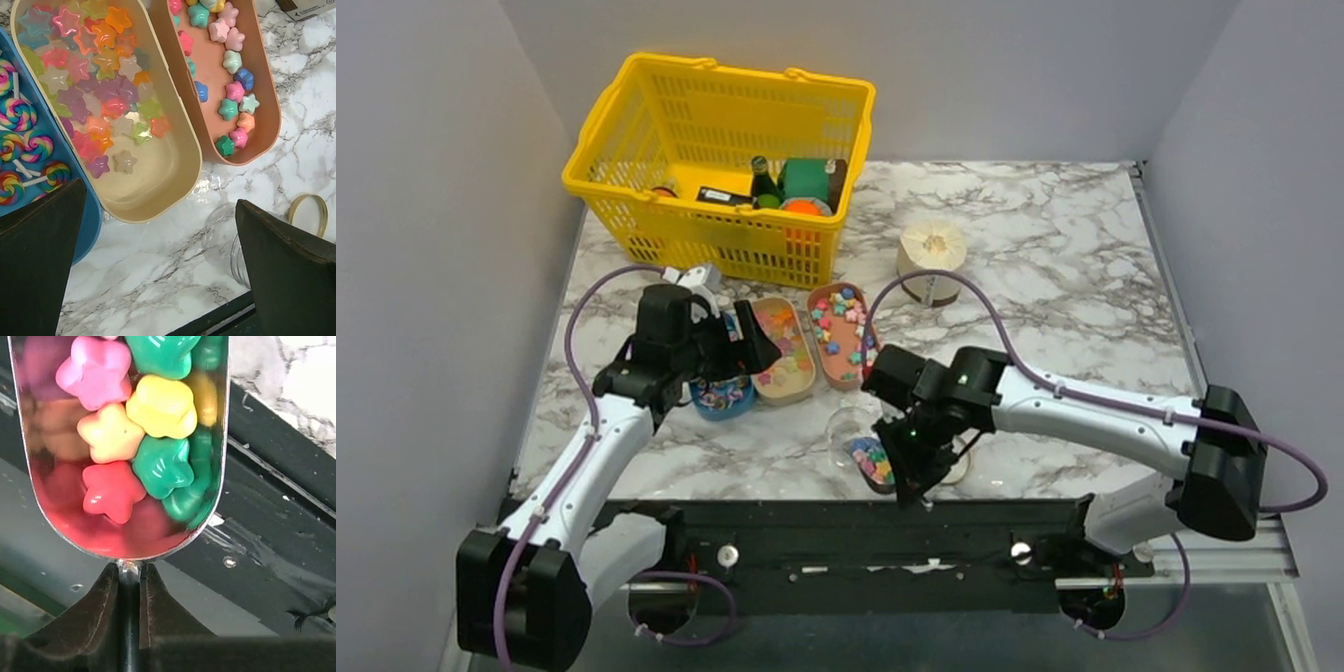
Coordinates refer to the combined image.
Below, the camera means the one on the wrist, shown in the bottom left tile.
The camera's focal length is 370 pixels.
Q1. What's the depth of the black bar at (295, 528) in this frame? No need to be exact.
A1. It's roughly 25 centimetres from the lens.

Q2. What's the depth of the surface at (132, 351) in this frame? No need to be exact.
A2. It's roughly 11 centimetres from the lens.

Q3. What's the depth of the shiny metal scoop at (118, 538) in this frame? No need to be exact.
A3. It's roughly 12 centimetres from the lens.

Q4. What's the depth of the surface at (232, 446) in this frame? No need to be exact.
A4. It's roughly 22 centimetres from the lens.

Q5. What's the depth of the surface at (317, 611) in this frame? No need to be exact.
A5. It's roughly 30 centimetres from the lens.

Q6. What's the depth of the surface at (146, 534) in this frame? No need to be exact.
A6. It's roughly 12 centimetres from the lens.

